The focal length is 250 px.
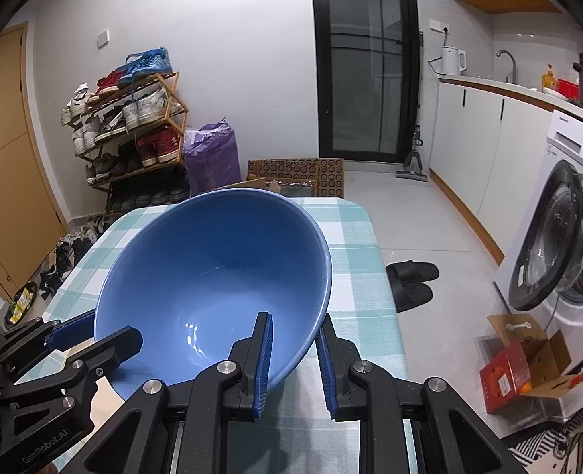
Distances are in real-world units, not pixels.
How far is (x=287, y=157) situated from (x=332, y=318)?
1073 mm

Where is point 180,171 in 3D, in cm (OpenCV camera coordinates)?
(-59.7, -36.4, 120.7)

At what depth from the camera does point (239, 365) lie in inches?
3.08

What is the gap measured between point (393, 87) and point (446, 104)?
412 millimetres

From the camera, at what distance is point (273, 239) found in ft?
0.59

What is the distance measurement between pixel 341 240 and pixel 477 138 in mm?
1309

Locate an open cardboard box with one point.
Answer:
(522,364)

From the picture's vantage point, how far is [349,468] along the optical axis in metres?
0.15

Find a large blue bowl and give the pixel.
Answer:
(209, 271)

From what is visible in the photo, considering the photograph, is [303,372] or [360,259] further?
[360,259]

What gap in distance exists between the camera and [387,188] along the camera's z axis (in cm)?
163.7

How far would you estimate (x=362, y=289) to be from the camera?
352 millimetres

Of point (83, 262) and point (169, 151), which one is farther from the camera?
point (169, 151)

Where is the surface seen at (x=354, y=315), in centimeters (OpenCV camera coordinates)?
(8.6, 10.5, 31.5)

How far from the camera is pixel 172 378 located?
140mm

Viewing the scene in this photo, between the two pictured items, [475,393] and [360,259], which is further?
[475,393]

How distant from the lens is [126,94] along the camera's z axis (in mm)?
943

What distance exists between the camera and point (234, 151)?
3.638 ft

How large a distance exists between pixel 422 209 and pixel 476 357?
1013 millimetres
